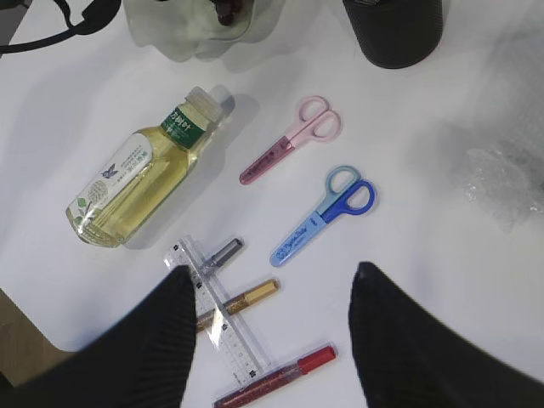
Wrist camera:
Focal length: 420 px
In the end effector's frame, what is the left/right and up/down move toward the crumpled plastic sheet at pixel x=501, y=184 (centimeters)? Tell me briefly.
It's 19.8 centimetres to the right and 6.9 centimetres down.

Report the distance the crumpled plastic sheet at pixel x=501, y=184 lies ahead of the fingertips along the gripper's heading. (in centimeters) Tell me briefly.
21.5 centimetres from the fingertips.

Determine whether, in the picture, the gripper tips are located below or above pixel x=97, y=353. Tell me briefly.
In the picture, the gripper tips are above pixel x=97, y=353.

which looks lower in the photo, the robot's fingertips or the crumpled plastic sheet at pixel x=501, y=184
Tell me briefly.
In the photo, the robot's fingertips appear lower than the crumpled plastic sheet at pixel x=501, y=184.

